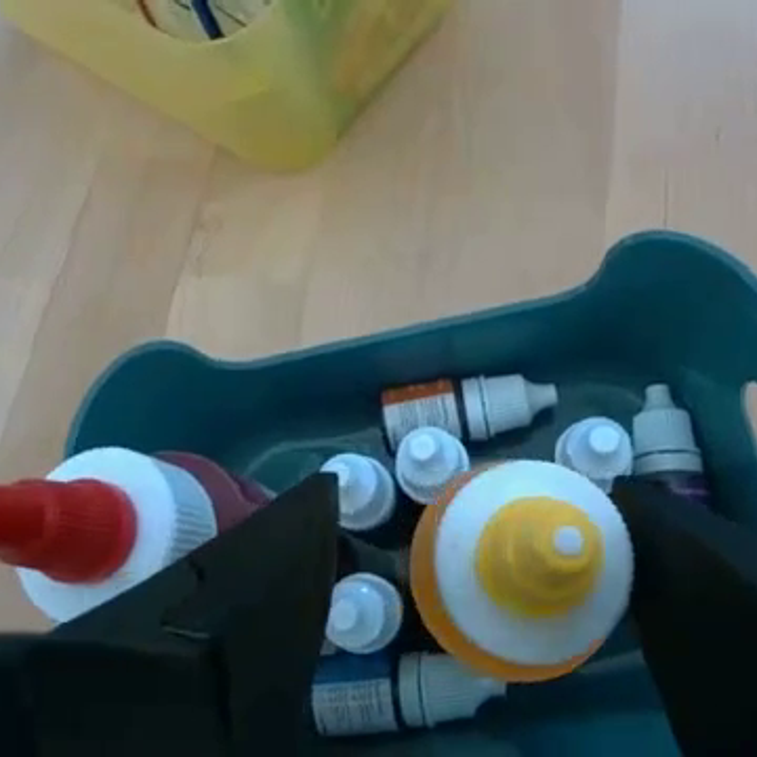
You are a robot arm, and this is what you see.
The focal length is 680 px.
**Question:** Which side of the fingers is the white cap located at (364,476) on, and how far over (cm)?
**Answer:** 2 centimeters left

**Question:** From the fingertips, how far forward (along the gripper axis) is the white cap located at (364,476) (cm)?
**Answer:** 4 centimeters

